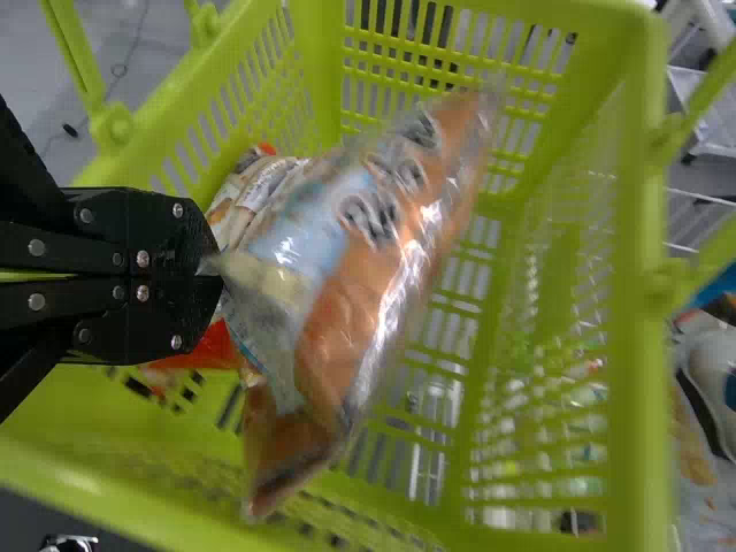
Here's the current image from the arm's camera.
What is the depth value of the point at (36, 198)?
9.9 cm
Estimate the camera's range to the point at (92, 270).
11.1 cm
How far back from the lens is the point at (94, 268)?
11.2 cm
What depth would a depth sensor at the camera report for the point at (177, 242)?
14.2 cm
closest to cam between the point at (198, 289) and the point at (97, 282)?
The point at (97, 282)
